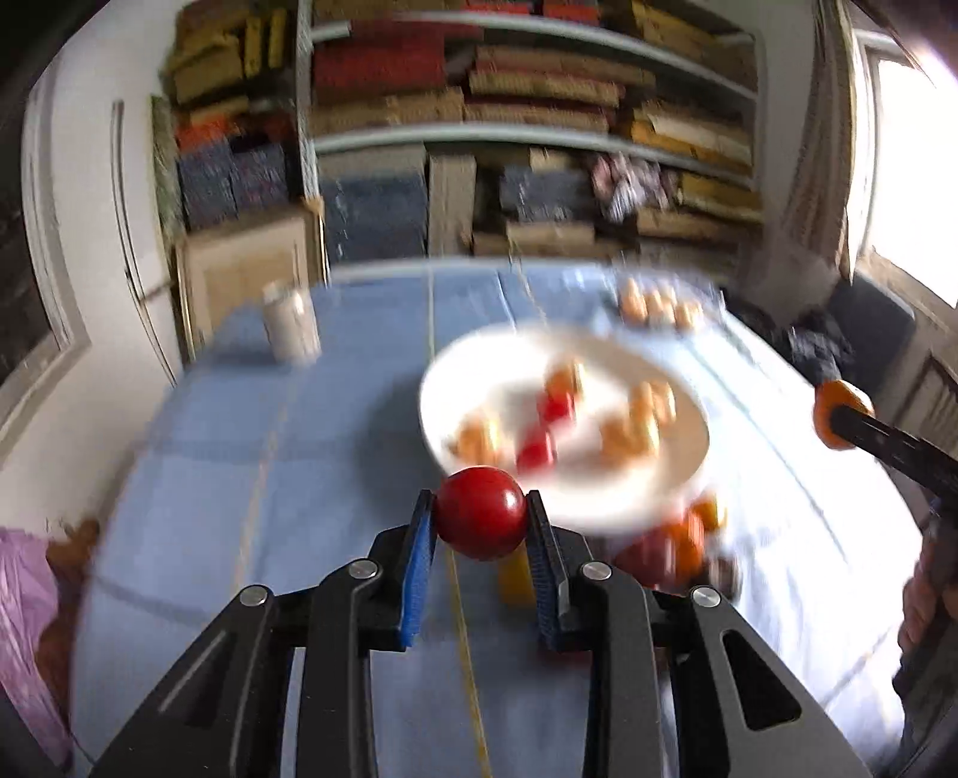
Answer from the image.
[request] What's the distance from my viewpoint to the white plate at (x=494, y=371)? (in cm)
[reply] 37.3 centimetres or so.
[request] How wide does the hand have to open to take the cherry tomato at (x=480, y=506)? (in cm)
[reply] Probably around 2.9 centimetres.
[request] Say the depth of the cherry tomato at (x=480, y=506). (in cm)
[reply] The camera is 10.9 centimetres from the cherry tomato at (x=480, y=506).
